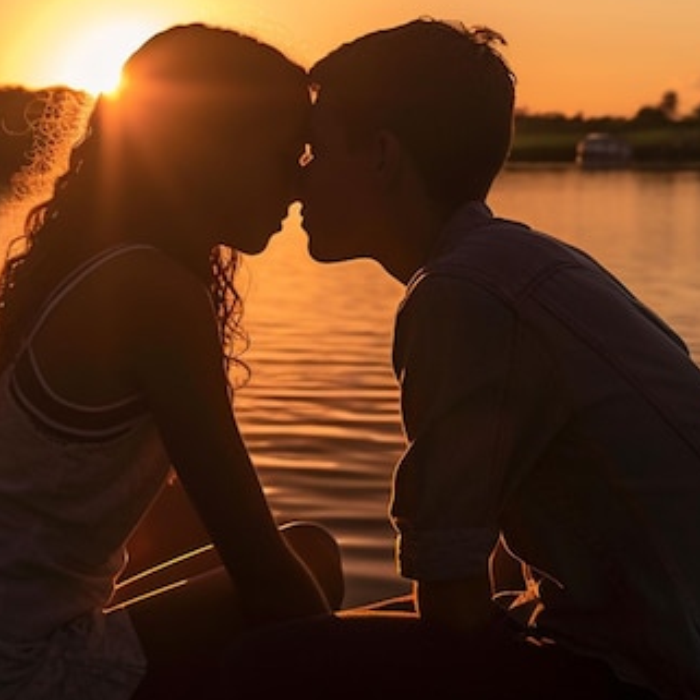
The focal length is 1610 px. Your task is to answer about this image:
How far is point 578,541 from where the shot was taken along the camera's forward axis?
324 cm

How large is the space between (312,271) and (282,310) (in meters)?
7.24

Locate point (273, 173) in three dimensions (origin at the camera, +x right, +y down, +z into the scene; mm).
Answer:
(-170, -395, 3579)

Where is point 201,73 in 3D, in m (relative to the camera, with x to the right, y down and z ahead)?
(-0.33, -0.62, 3.56)

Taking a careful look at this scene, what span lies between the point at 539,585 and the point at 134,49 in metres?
1.49

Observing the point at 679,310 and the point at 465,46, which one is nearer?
the point at 465,46

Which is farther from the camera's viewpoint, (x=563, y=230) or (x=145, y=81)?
(x=563, y=230)

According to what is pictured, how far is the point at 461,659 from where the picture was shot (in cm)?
326

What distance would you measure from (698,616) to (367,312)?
63.4ft

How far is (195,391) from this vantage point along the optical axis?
336 cm

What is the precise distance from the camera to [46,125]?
13.2 ft

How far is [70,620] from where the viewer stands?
352 centimetres

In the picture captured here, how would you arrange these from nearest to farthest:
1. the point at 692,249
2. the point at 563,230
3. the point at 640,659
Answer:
the point at 640,659, the point at 692,249, the point at 563,230

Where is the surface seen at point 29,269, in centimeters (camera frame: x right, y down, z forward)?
(-72, -18, 361)

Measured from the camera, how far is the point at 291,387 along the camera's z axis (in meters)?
15.5

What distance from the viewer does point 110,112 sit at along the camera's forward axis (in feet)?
11.9

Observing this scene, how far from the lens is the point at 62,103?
13.3ft

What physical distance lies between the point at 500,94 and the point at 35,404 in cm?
117

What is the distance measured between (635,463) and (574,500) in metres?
0.15

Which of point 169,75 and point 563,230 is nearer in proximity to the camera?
point 169,75

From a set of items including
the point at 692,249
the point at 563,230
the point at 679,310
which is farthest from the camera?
the point at 563,230

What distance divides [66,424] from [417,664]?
2.88 feet

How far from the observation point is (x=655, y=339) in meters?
3.22
